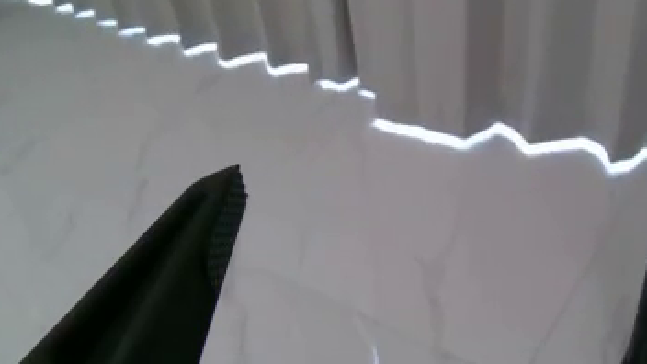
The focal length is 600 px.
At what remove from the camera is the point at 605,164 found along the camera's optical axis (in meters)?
1.200

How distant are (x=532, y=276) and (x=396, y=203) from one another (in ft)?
1.061

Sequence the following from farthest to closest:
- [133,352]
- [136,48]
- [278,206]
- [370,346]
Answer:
1. [136,48]
2. [278,206]
3. [370,346]
4. [133,352]

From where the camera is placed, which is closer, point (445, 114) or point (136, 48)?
point (445, 114)

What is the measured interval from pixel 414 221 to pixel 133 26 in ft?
4.271

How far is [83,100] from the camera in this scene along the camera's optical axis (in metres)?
1.699

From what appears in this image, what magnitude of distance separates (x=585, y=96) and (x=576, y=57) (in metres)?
0.090

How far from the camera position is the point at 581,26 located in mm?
1150

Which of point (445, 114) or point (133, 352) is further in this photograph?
point (445, 114)

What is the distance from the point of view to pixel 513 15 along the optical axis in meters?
1.225

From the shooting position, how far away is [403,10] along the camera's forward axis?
1323 mm

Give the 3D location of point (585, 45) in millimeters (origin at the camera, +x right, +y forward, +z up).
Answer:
(542, 1170, 283)

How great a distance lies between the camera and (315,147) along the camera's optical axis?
140.2 cm

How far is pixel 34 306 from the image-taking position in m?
1.108

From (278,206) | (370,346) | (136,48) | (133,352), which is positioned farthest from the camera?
(136,48)

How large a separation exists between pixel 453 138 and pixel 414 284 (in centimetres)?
44.8

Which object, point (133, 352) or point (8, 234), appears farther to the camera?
point (8, 234)

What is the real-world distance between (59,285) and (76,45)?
1074 mm

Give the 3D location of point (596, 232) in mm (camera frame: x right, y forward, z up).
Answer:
(521, 1069, -96)

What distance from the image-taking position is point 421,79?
137.8cm

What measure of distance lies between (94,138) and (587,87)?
1139 millimetres

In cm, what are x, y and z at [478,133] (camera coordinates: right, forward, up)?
(36.9, 136.9, 11.3)

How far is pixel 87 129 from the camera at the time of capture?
157.2 centimetres
